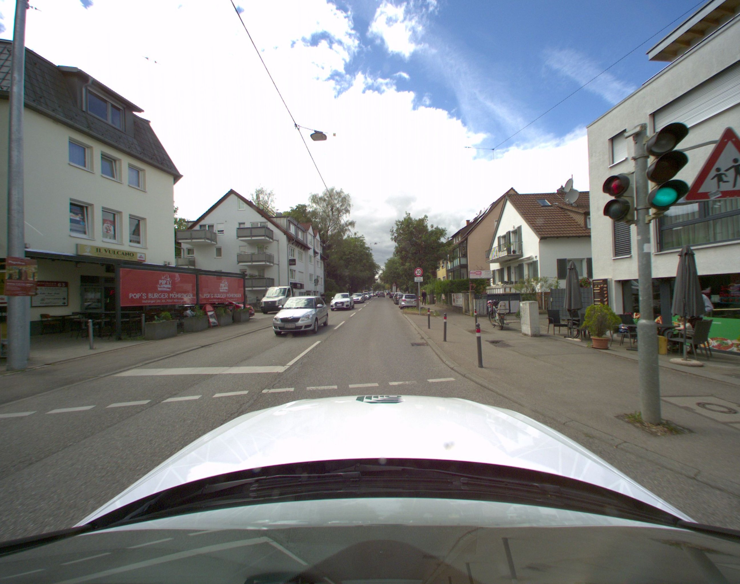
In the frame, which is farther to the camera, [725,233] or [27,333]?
[725,233]

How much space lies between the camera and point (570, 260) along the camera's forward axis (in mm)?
18478

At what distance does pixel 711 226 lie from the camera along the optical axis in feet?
25.4

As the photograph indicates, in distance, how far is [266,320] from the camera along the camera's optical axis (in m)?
16.4

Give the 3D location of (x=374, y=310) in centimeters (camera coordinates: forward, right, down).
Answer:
(2312, -4, 167)

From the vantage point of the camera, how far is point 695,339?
21.2 feet

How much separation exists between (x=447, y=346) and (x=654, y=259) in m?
7.48

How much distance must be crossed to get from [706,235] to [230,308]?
1885cm

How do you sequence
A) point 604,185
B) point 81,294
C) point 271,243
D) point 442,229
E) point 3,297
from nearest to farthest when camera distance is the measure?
point 604,185
point 3,297
point 81,294
point 442,229
point 271,243

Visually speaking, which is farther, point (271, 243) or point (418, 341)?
point (271, 243)

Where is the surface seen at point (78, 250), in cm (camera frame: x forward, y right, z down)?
(1269, -1361, -182)

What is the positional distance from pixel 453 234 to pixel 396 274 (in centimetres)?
1358

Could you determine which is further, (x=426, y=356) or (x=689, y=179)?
(x=426, y=356)

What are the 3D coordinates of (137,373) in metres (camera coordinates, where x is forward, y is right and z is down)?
(5.79, -4.97, 1.71)

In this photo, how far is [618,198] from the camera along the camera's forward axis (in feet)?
10.7

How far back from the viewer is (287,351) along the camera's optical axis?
24.7ft

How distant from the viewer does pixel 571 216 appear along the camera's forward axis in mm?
19263

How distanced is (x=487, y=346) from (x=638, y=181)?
5.35m

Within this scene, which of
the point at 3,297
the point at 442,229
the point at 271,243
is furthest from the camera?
the point at 271,243

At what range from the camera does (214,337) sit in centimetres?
1027

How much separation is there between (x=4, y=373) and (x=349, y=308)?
2016 centimetres

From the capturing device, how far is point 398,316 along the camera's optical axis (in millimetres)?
17859

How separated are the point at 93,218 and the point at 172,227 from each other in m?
4.29
